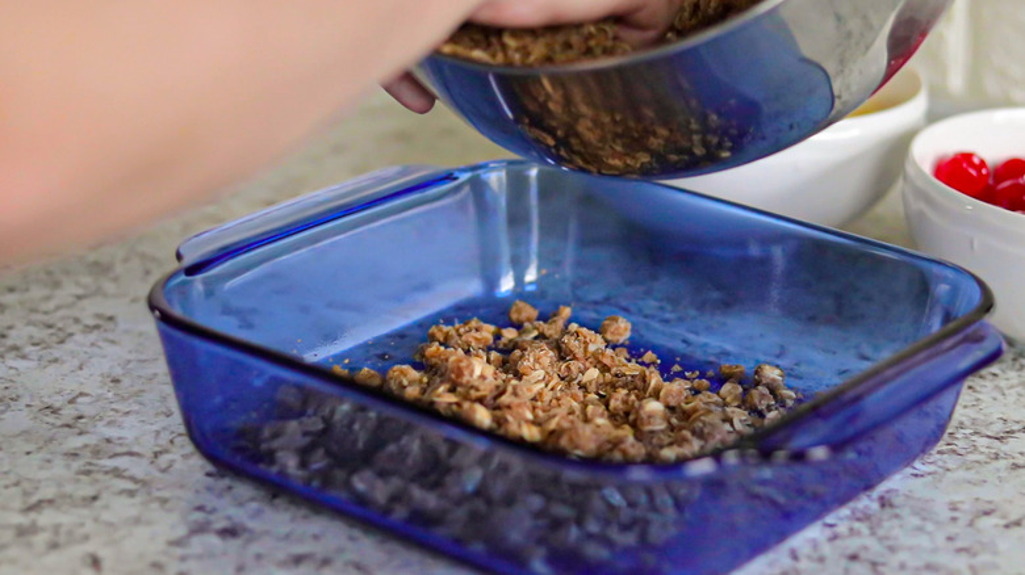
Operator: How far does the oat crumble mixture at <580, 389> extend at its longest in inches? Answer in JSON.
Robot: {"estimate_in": 6.1}
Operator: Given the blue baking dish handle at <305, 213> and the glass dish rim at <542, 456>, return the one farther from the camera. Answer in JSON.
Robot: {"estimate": "blue baking dish handle"}
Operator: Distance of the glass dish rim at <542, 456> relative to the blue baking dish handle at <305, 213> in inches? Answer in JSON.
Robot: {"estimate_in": 8.4}
